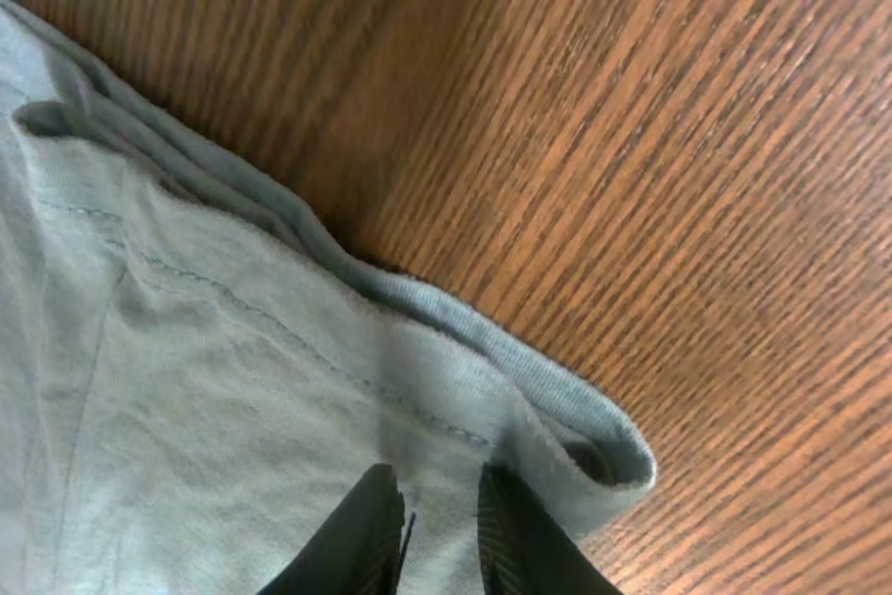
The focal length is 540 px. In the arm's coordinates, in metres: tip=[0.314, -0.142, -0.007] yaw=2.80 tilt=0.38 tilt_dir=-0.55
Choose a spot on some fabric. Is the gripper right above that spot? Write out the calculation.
Fabric: pixel (177, 366)
Spot straight below the gripper: (445, 480)
Offset right in the picture ≈ -0.063 m
Offset up in the picture ≈ 0.010 m
Picture right, in the arm's axes = (cos(yaw), sin(yaw)) = (cos(2.80), sin(2.80)) = (-0.942, 0.335)
Picture up, in the arm's axes = (-sin(yaw), cos(yaw)) = (-0.335, -0.942)
Move = offset right * picture right + offset up * picture up = -0.063 * (-0.942, 0.335) + 0.010 * (-0.335, -0.942) = (0.056, -0.031) m
Goal = tip + move = (0.314, -0.142) + (0.056, -0.031) = (0.370, -0.173) m
Length of the move = sqrt(0.056^2 + (-0.031)^2) = 0.064 m
Lined up (within 0.02 m)? 0.064 >= 0.02, so no
